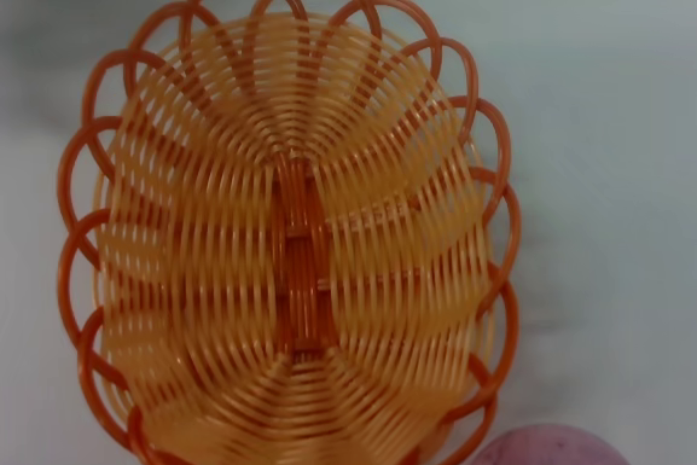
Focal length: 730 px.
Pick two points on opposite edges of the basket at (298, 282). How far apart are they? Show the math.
Physical size ≈ 12.5 cm
Edge pixels: (69, 236), (518, 236)
Size in the image = 518 - 69 = 449 px
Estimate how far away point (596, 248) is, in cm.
25.8
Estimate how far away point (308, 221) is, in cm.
24.3
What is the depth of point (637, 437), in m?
0.22
